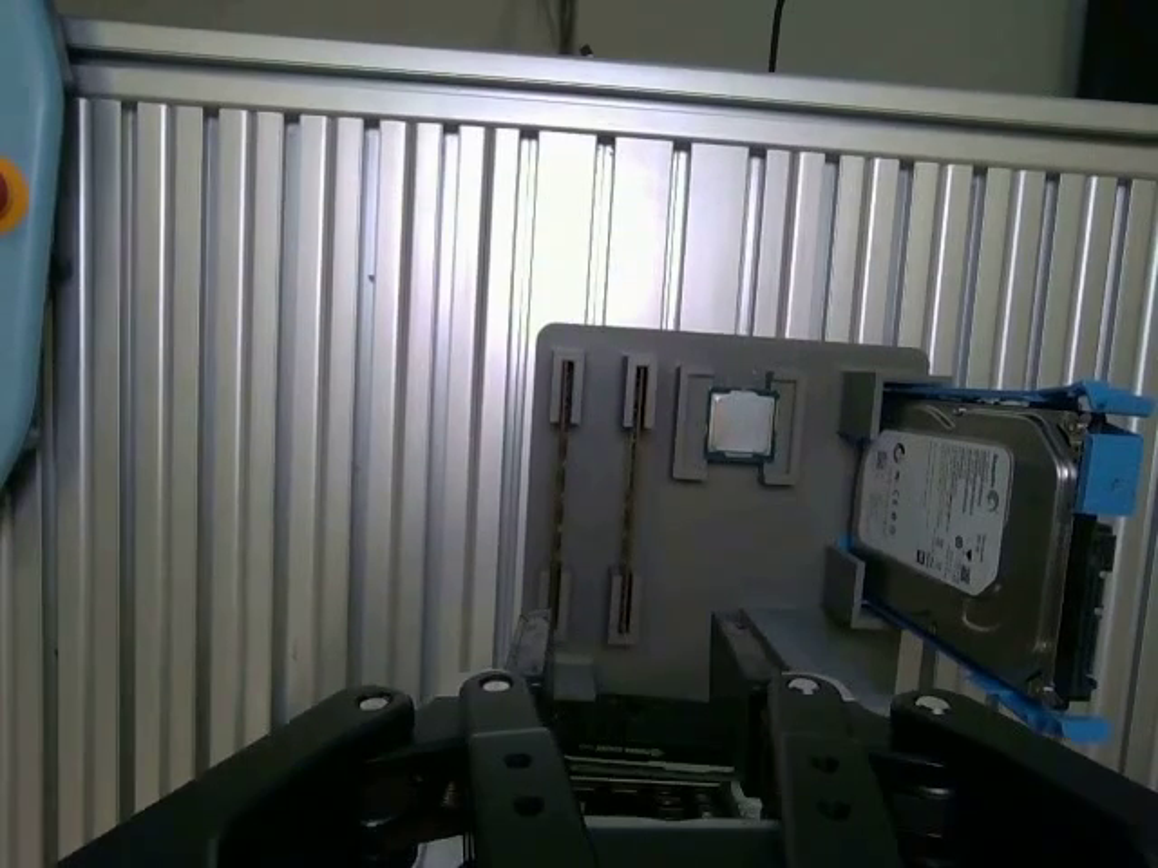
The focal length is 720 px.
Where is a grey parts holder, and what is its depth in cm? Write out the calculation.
Position in the image: (721, 534)
Edges: (527, 504), (847, 526)
Apparent size = √((847 - 527)² + (526 - 504)²) = 321 px
Physical size ≈ 16.8 cm
Depth = focal length · physical size / apparent size = 720 · 16.8 / 321 = 37.7 cm
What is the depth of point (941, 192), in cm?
37.1
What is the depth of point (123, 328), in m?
0.360
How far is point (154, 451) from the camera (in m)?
0.367
